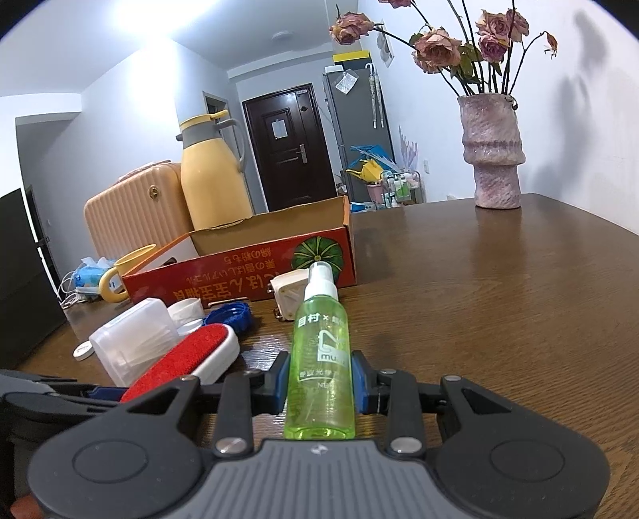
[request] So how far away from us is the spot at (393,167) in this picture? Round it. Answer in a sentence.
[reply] The range from the camera to the spot at (393,167) is 86 inches.
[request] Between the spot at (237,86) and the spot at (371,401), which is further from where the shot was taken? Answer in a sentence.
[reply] For the spot at (371,401) versus the spot at (237,86), the deeper object is the spot at (237,86).
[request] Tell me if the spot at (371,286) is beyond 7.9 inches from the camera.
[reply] Yes.
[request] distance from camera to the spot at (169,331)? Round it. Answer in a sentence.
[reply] From the viewpoint of this photo, the spot at (169,331) is 11 inches away.
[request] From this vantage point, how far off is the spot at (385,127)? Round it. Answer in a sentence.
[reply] Relative to the camera, the spot at (385,127) sits at a depth of 106 inches.
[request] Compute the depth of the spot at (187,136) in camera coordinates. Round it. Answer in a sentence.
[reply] In this image, the depth of the spot at (187,136) is roughly 21 inches.
